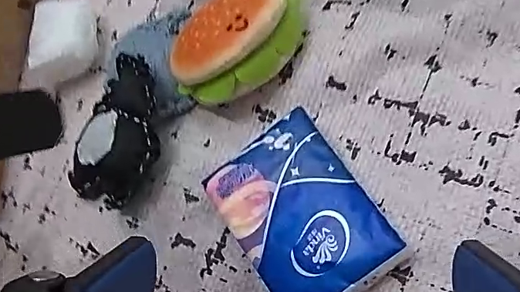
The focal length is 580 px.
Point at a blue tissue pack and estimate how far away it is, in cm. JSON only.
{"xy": [304, 217], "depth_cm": 20.3}
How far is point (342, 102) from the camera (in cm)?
24.1
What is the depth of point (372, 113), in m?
0.236
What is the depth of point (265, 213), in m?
0.208
